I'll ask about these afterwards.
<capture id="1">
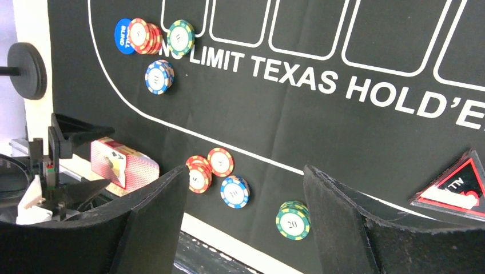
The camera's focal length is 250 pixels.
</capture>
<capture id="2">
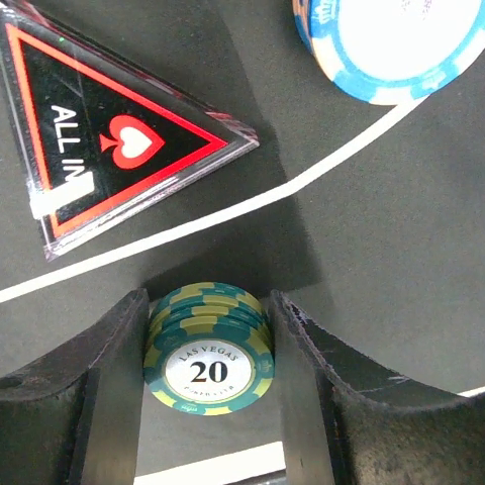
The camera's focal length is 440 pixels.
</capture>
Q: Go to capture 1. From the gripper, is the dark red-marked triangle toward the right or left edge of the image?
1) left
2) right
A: 2
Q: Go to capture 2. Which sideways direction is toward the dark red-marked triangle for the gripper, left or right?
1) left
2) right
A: 1
